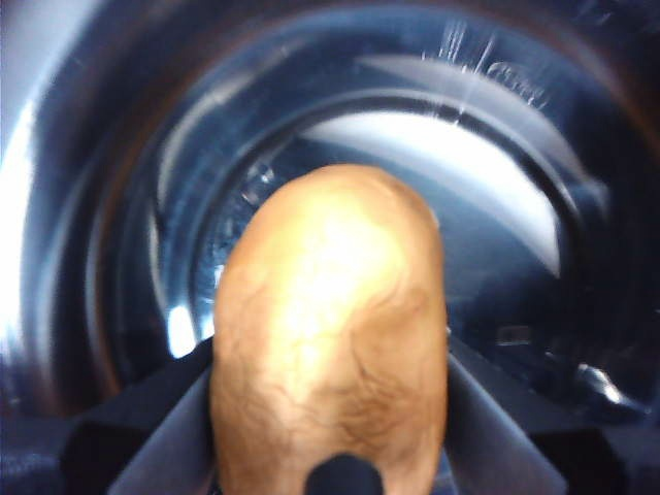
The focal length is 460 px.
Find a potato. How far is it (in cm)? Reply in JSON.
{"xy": [330, 361], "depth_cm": 8.2}
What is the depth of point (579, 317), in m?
0.17
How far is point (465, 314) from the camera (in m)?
0.18
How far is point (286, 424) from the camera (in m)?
0.08
